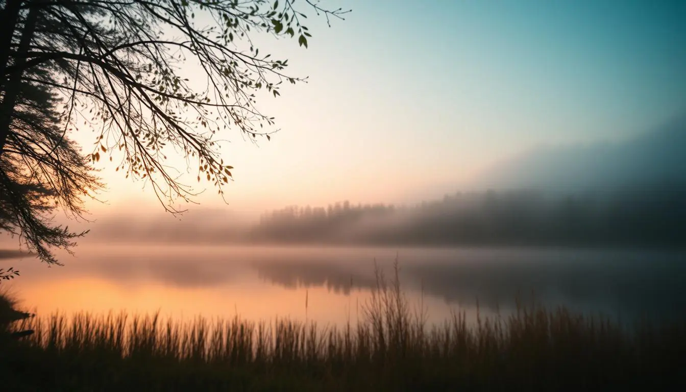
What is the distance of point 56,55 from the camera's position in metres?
4.91

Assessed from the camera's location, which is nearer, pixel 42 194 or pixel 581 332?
pixel 581 332

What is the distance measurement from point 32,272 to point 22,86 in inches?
2107

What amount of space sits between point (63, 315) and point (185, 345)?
10.9 feet

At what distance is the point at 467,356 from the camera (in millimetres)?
7238

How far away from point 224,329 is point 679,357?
10.1 m

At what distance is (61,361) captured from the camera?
5672 millimetres

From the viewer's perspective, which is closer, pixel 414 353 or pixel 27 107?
pixel 414 353

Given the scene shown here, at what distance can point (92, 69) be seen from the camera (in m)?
5.36

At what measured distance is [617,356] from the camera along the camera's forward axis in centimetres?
739

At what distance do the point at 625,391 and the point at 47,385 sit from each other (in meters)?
9.20

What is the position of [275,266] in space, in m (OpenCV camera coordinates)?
(-13.19, 13.80, 69.94)

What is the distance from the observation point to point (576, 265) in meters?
79.9

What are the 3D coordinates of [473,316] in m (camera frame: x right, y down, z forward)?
(7.15, 6.56, 19.42)

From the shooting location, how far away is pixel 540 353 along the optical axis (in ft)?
23.3

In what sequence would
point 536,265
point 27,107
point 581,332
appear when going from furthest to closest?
point 536,265, point 27,107, point 581,332

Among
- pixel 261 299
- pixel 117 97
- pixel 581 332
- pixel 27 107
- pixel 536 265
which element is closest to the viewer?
pixel 117 97

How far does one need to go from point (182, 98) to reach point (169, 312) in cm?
1647

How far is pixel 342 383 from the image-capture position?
5.69 m

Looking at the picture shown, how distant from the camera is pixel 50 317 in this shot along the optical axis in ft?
32.5

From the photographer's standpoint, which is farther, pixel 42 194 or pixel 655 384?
pixel 42 194

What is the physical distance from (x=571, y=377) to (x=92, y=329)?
970cm

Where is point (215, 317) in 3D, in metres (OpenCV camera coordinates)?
(-6.11, 5.84, 17.06)
